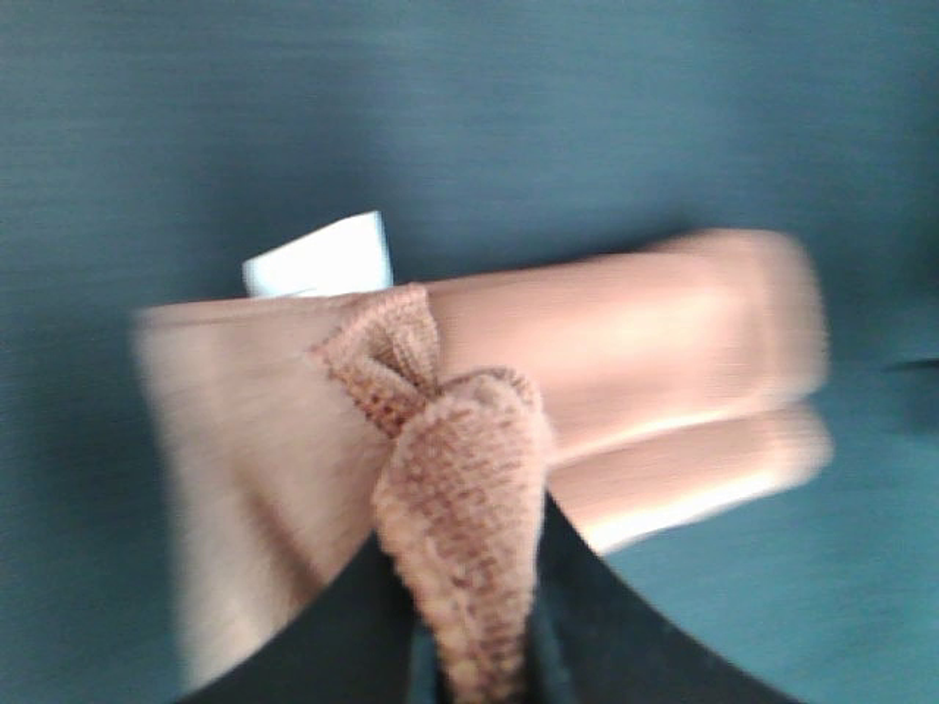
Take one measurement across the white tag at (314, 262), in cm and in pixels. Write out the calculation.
Real span: about 4.2 cm
Opposite edges: (244, 276), (387, 248)
Span in pixels = sqrt((387 - 244)^2 + (276 - 248)^2) = 146 px
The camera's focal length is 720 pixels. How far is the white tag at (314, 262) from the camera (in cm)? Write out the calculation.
Distance = focal length * real span / span in pixels = 720 * 4.2 / 146 = 20.7 cm
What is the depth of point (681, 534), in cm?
26.3
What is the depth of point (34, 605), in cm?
18.3
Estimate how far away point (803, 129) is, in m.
0.292
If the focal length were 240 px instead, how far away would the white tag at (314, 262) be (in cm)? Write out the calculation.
Distance = focal length * real span / span in pixels = 240 * 4.2 / 146 = 6.9 cm
